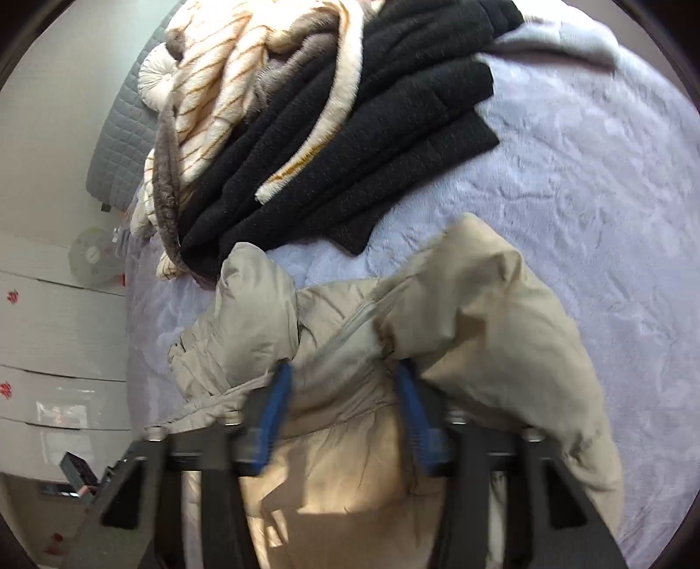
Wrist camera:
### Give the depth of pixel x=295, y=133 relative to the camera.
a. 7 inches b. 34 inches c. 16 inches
a

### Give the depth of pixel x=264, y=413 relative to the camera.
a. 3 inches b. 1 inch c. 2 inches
a

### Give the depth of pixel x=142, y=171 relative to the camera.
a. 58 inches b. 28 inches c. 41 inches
c

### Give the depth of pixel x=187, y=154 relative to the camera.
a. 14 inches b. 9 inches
b

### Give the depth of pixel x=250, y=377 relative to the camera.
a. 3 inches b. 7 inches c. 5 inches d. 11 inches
b

